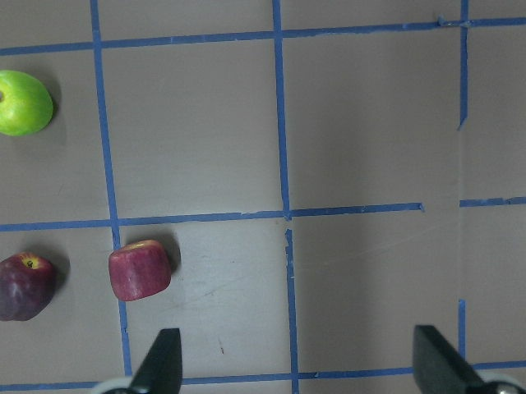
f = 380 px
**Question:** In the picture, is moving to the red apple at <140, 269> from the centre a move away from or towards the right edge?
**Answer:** Away from

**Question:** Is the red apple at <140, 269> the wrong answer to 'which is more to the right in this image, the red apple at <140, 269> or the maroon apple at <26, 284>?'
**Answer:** No

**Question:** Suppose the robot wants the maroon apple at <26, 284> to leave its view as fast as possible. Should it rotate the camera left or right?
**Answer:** Right

